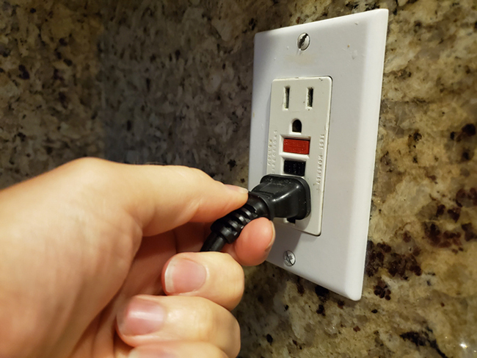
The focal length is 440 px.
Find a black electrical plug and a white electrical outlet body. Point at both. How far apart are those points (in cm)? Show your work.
Black electrical plug: pixel (262, 206), depth ≈ 17.7 cm
White electrical outlet body: pixel (343, 133), depth ≈ 17.2 cm
Offset across the image ≈ 4.3 cm
Depth offset = 17.7 − 17.2 = 0.5 cm
Distance = √(offset across the image² + depth offset²) = √(4.3² + 0.5²) = 4.3 cm
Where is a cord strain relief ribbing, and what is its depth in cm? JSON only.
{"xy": [239, 218], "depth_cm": 17.6}
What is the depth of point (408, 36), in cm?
16.0
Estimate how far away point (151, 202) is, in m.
0.166
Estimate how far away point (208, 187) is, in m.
0.179
